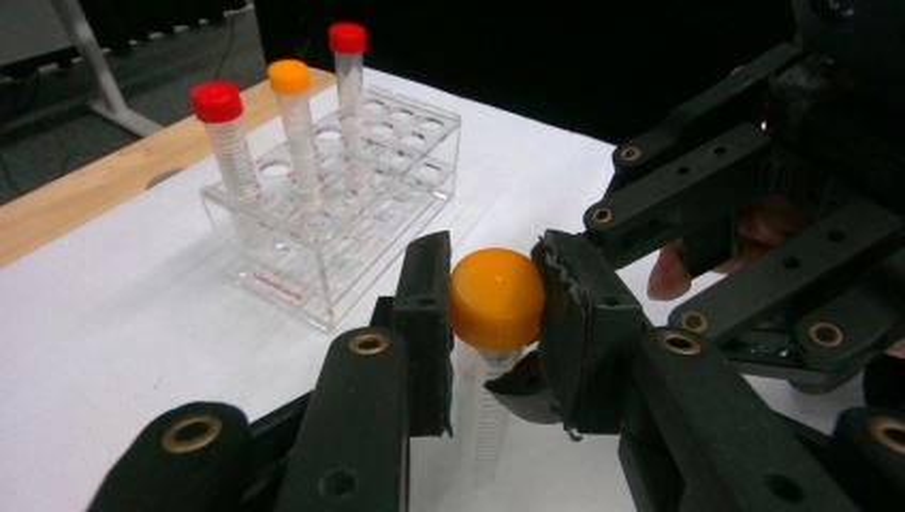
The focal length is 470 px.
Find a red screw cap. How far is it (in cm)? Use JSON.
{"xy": [214, 94], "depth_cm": 21.0}
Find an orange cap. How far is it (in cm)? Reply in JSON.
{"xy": [498, 286], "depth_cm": 8.6}
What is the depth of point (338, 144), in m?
0.291
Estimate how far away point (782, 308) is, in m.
0.093
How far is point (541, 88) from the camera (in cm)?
92.3
